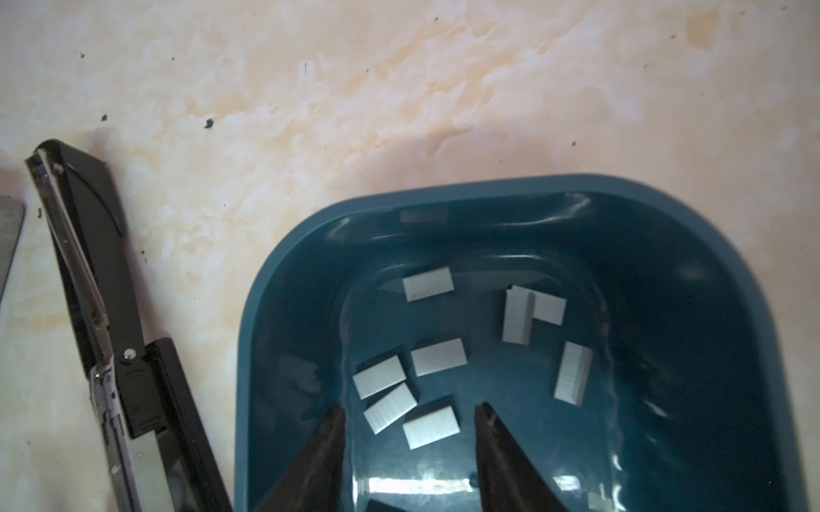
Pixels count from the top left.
up or down, tool frame, gripper line to the dark teal tray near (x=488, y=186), how far
Use a full sentence. Answer: The gripper's vertical error to the dark teal tray, expressed in its own frame, is 0.064 metres up.
Find the left/right offset of the dark teal tray relative to the tips of the gripper. Use a full sentence. Answer: Measured left/right from the fingertips, the dark teal tray sits 0.028 metres right.
Determine how far the end effector tips are from the opened black stapler. Use a full sentence. Answer: Distance from the claw tips to the opened black stapler is estimated at 0.188 metres.
Where does the staples sit, left or right, with respect to the gripper? Use a full sentence. Answer: In the photo, the staples are found to the right of the gripper.
